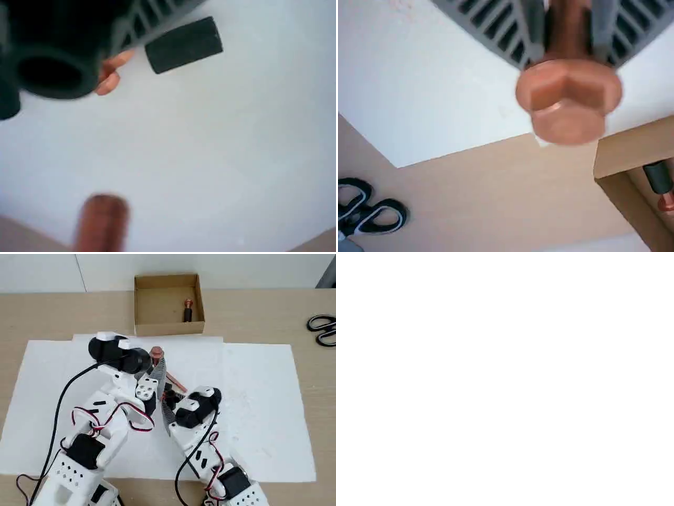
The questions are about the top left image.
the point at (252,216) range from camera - 7.1 inches
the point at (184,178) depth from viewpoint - 6.8 inches
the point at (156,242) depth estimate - 7.0 inches
